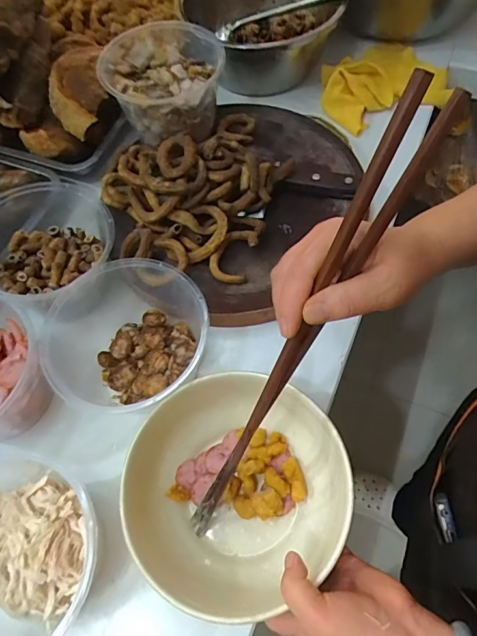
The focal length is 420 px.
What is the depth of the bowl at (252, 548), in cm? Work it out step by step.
Edges: (236, 372), (236, 623)
Physical span: about 23.8 cm
Span in the image = 623 - 372 = 251 px
Depth = focal length * physical span / span in the image = 420 * 23.8 / 251 = 39.8 cm
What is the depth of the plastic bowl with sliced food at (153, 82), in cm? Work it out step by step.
Edges: (95, 70), (222, 70)
Physical span: about 17.7 cm
Span in the image = 222 - 95 = 127 px
Depth = focal length * physical span / span in the image = 420 * 17.7 / 127 = 58.5 cm
